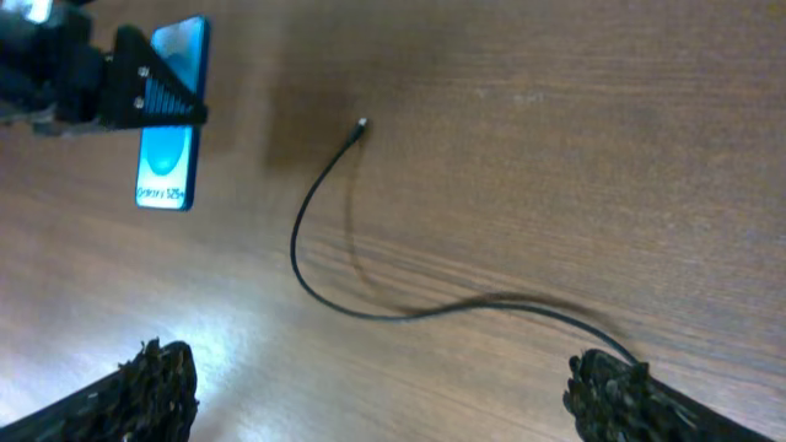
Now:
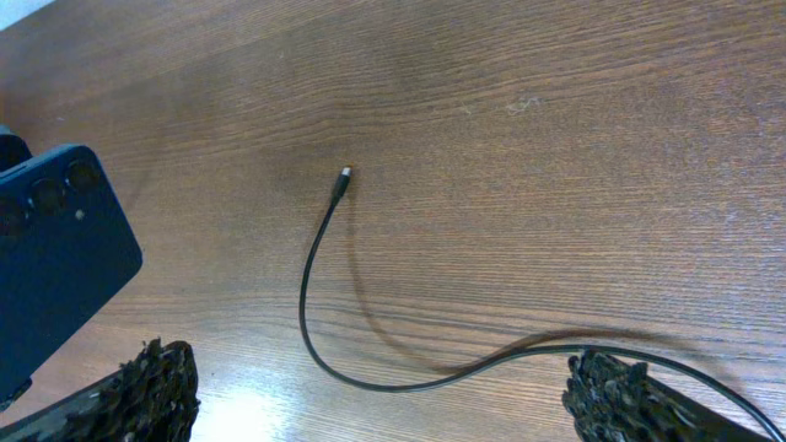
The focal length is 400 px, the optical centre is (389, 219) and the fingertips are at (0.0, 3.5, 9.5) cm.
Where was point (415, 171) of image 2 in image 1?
[424, 135]
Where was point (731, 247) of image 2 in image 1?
[664, 249]
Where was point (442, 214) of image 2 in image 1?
[438, 177]
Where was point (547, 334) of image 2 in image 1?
[501, 294]
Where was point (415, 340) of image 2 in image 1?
[388, 281]
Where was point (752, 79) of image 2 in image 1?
[713, 119]
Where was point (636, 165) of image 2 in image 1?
[609, 168]
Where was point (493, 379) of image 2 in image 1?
[446, 325]
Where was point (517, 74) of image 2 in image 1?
[531, 72]
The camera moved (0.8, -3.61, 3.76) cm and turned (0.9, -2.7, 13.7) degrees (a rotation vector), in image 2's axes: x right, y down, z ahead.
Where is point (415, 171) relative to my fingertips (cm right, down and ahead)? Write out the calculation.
In image 1: (424, 135)
Lens distortion: small
With the camera's turn undone = (424, 135) rotated by (-0.9, 2.7, -13.7) degrees = (423, 133)
Disparity in y = 133 − 171 = -38 px
Pixels from centre = 133 − 219 = -86 px
Depth = (focal length × move down − pixels from centre × move ahead) / disparity = (400 × (-3.61) − (-86) × 3.76) / (-38) = (-1444 − (-323.36)) / (-38) = -1120.64 / (-38) = 29.5 cm
Right of the camera = (x − centre x) × depth / focal length = (415 − 389) × 29.5 / 400 = 1.9 cm
Down from the camera = (y − centre y) × depth / focal length = (171 − 219) × 29.5 / 400 = -3.5 cm
From the fingertips = (right, down, depth) − fingertips = (1.9, -3.5, 29.5) − (0.0, 3.5, 9.5) = (1.9, -7.0, 20.0) cm
Would the fingertips close on that exact spot? no
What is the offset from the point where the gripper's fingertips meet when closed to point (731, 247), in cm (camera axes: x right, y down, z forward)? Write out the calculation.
In image 1: (664, 249)
Lens distortion: small
With the camera's turn undone = (664, 249) rotated by (-0.9, 2.7, -13.7) degrees = (693, 186)
Disparity in y = 186 − 247 = -61 px
Pixels from centre = 186 − 219 = -33 px
Depth = (focal length × move down − pixels from centre × move ahead) / disparity = (400 × (-3.61) − (-33) × 3.76) / (-61) = (-1444 − (-124.08)) / (-61) = -1319.92 / (-61) = 21.6 cm
Right of the camera ≈ 18.7 cm
Down from the camera ≈ 1.5 cm
From the fingertips = (right, down, depth) − fingertips = (18.7, 1.5, 21.6) − (0.0, 3.5, 9.5) = (18.7, -2.0, 12.1) cm
Would the fingertips close on that exact spot? no
